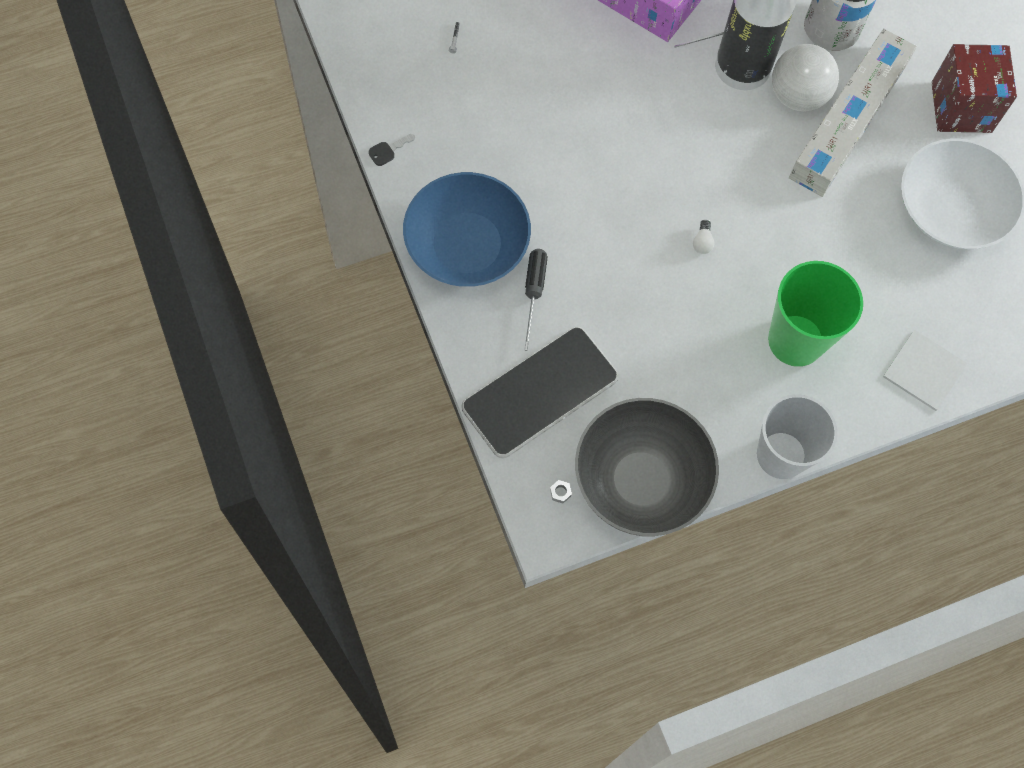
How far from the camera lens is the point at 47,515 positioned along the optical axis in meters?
2.23

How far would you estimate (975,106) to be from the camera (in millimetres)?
1439

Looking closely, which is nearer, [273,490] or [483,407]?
[273,490]

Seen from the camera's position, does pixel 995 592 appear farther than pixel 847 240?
No

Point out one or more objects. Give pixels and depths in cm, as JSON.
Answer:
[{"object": "bowl", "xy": [466, 229], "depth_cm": 142.5}, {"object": "bulb", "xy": [704, 238], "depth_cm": 140.8}]

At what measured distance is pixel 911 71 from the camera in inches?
59.69

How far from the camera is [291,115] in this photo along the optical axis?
8.246 feet

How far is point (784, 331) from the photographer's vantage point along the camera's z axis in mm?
1312

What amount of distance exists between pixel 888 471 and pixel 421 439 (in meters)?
0.81

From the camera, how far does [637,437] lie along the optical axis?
1.34 meters

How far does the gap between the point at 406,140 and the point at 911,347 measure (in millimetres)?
589

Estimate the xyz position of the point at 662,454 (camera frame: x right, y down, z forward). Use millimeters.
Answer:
(153, 71, 1341)

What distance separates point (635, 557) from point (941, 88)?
1015mm

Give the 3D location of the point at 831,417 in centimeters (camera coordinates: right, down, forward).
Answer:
(30.9, 3.2, 127.8)

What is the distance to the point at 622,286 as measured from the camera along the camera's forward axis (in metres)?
1.41

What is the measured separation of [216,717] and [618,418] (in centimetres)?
110.2

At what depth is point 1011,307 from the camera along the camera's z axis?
1.41 metres

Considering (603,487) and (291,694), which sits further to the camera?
(291,694)
